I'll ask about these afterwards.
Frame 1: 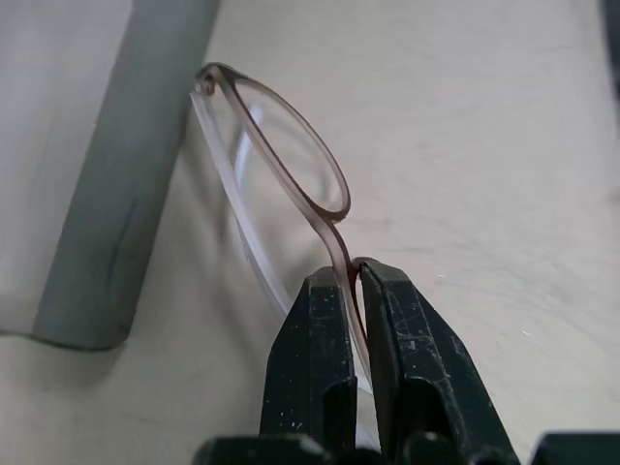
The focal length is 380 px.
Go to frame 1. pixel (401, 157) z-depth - 14.0 cm
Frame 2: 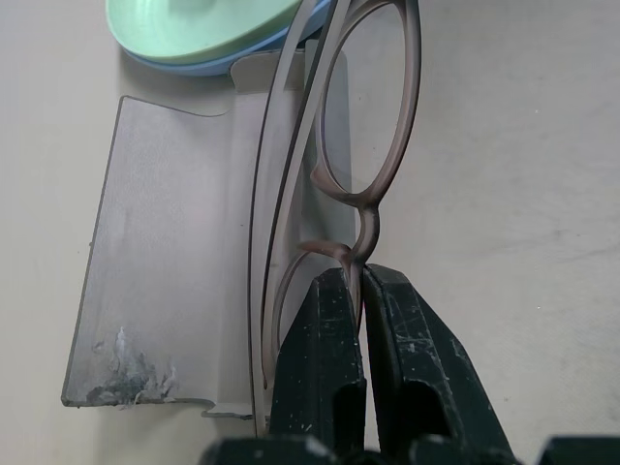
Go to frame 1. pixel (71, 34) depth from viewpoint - 13.0 cm
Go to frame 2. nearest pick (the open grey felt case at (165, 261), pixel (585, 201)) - Pixel (585, 201)
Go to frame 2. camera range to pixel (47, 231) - 21.5 cm
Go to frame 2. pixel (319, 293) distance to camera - 8.4 cm
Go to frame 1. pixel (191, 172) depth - 14.5 cm
